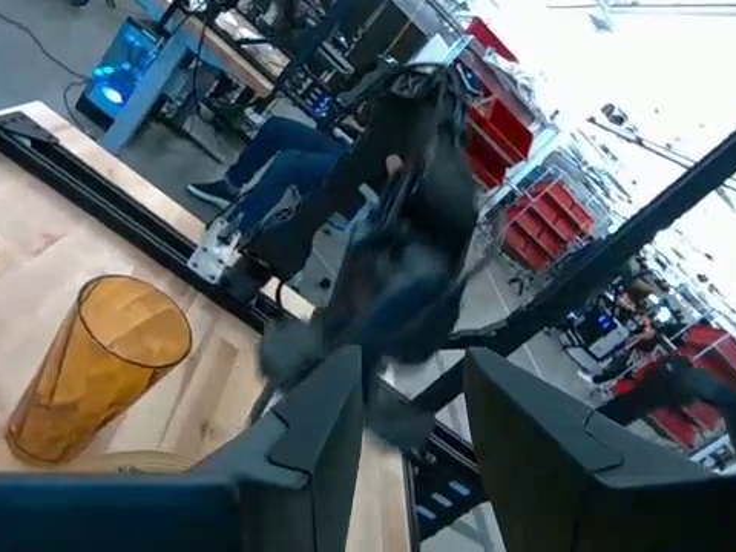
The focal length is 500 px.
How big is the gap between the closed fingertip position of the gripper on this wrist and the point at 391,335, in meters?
0.215

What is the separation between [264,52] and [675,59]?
391.7cm

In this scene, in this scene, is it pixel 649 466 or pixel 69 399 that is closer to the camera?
pixel 649 466

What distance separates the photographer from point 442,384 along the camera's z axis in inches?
32.22

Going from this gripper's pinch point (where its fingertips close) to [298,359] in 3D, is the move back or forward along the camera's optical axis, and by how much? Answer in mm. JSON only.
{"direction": "forward", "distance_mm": 257}

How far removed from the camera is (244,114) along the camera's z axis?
11.067 ft

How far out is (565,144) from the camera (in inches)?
189.36

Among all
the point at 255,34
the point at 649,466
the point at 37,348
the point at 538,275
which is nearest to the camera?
the point at 649,466

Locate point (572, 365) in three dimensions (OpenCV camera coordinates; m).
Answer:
(2.023, 0.886, 4.893)

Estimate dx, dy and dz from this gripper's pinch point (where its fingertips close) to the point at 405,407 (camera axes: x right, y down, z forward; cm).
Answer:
(1.9, 8.0, 26.9)

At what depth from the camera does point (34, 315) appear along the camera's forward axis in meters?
0.499

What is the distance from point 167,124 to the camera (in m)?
2.997

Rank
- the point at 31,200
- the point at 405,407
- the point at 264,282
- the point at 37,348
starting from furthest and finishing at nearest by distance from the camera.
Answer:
the point at 264,282 > the point at 31,200 > the point at 37,348 > the point at 405,407

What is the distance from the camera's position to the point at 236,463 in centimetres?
5.7

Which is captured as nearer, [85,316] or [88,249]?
[85,316]

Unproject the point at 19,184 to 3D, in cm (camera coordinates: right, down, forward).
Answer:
(-43.4, -11.4, 61.1)

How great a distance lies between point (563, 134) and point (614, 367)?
7.356 ft

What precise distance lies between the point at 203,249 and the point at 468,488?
0.626m

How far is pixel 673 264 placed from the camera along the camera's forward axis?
14.135ft

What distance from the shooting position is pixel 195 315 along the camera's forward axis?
2.219ft

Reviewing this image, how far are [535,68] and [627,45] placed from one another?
0.833 metres

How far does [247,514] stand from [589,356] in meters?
5.245

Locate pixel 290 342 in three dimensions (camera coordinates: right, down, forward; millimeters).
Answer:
(-60, 52, 384)

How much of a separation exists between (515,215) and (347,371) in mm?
5196

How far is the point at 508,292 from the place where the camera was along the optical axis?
16.141ft

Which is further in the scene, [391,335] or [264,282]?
[264,282]

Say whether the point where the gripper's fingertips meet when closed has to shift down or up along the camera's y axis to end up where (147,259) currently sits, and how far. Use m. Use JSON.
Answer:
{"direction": "up", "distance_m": 0.042}
